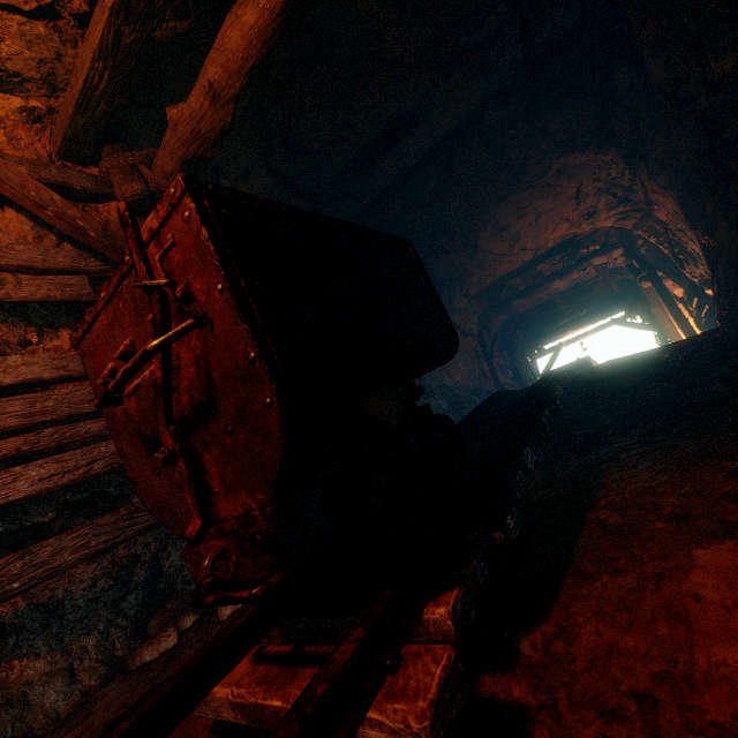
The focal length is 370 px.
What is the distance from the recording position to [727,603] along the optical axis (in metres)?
0.95

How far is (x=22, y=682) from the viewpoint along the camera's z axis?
228 centimetres

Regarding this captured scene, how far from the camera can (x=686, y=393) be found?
2.86 m

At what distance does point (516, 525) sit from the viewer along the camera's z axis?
1.51 meters

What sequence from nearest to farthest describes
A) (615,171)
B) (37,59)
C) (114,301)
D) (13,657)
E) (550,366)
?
(114,301)
(13,657)
(37,59)
(615,171)
(550,366)

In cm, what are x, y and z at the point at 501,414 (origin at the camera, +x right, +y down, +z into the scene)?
(134, 46, 376)

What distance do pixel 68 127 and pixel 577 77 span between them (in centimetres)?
665

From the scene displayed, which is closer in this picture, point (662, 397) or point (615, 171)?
point (662, 397)

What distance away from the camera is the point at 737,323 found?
12.7 ft

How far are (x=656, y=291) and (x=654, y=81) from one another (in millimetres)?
5485

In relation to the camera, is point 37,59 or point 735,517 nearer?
point 735,517

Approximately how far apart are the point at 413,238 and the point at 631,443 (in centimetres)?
648

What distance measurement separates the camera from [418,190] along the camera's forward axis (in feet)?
23.4

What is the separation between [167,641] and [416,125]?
6664 mm

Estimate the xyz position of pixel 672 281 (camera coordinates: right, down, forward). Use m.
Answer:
(6.89, -1.97, 8.37)

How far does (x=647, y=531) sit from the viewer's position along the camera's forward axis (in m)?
1.35

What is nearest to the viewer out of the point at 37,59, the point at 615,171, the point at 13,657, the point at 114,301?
the point at 114,301

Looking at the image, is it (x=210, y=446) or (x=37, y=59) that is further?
(x=37, y=59)

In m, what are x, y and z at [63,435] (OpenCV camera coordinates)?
(-2.27, 0.49, 2.75)

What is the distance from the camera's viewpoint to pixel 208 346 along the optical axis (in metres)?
1.09

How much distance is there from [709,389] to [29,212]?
18.8 ft

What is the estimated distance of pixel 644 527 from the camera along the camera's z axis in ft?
4.51

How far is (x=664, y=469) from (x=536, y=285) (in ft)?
29.9
